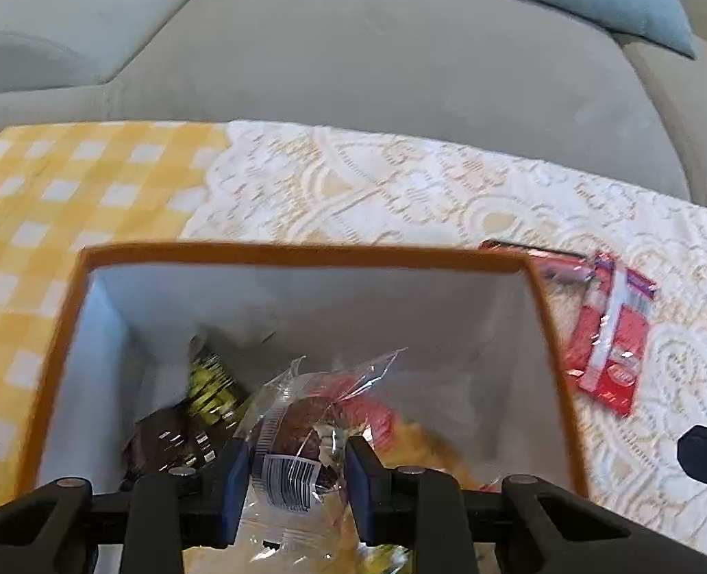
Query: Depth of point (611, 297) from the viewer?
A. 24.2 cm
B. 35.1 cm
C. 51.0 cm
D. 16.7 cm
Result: B
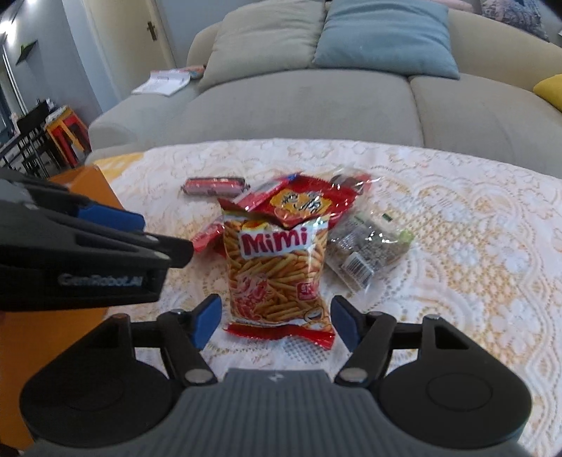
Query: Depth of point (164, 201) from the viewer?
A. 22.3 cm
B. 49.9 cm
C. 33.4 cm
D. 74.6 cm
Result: C
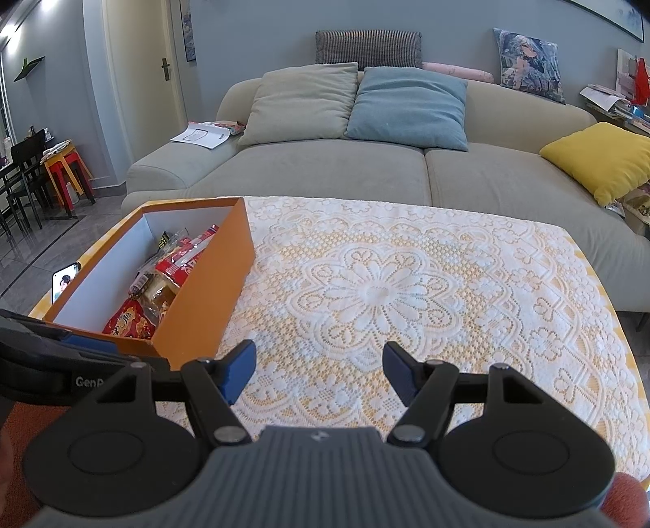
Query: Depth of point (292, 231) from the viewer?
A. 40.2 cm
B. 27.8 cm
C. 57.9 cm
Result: C
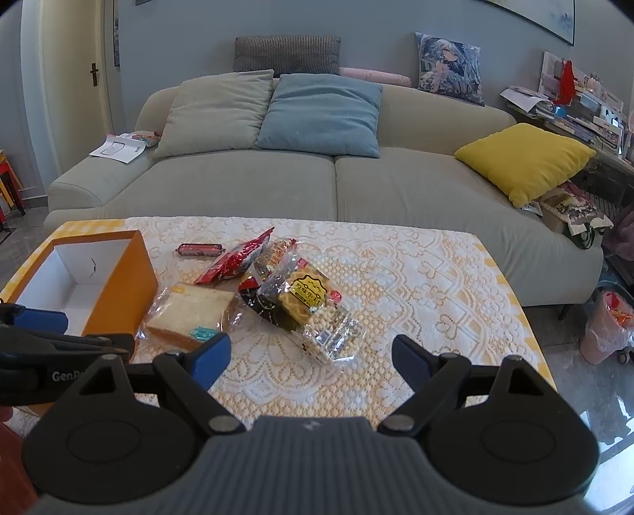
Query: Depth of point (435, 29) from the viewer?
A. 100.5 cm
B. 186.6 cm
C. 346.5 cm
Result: A
